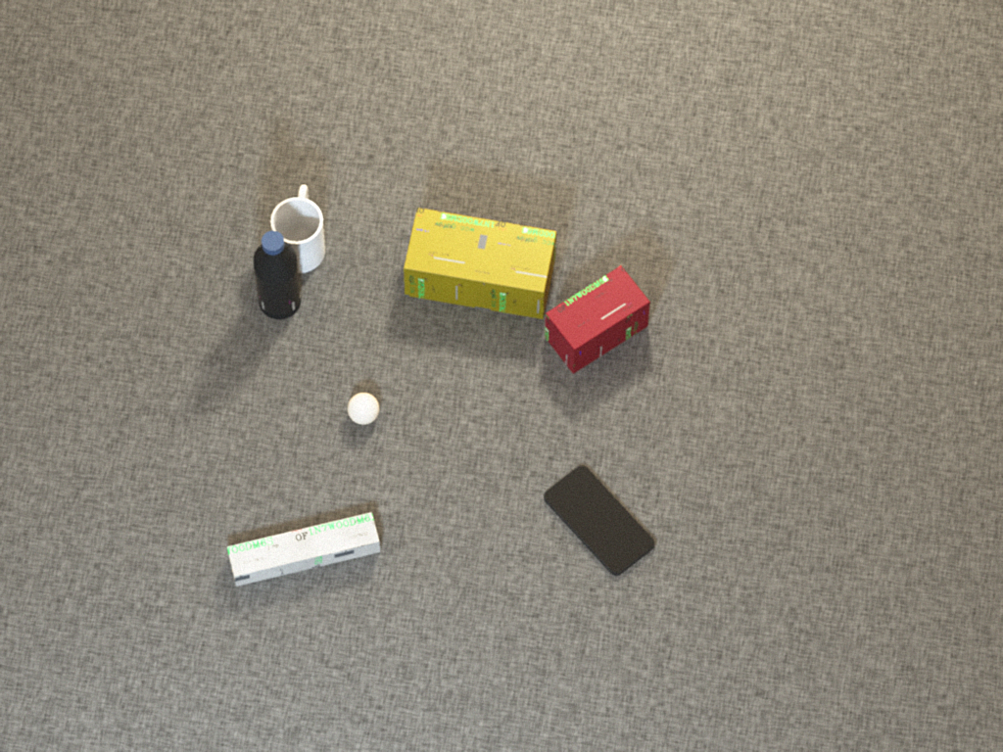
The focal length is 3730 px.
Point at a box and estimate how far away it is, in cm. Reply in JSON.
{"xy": [480, 262], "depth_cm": 509.7}
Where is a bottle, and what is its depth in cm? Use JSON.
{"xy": [276, 277], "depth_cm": 503.8}
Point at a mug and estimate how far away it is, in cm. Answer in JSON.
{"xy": [301, 229], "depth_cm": 520.9}
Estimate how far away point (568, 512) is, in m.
5.029
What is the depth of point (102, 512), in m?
5.036
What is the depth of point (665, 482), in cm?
505.7
